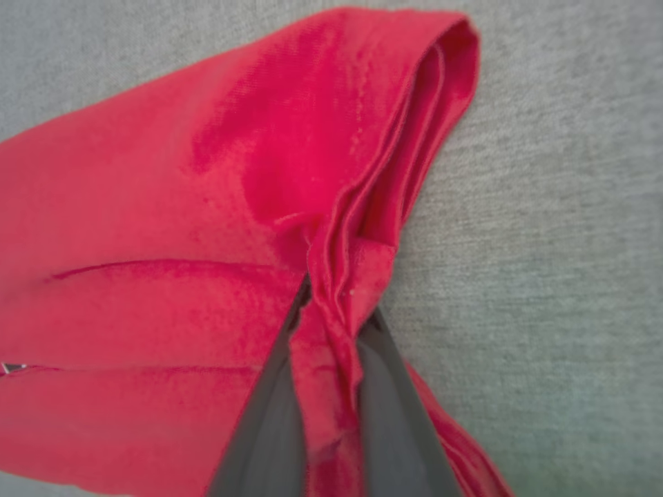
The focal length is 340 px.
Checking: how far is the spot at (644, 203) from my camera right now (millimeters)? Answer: 67 mm
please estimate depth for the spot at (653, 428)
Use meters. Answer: 0.071 m
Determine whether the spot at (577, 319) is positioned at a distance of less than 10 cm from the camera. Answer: yes
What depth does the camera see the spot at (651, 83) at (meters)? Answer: 0.065 m
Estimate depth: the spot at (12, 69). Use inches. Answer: 5.2 in
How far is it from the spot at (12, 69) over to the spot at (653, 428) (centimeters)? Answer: 24.3 cm
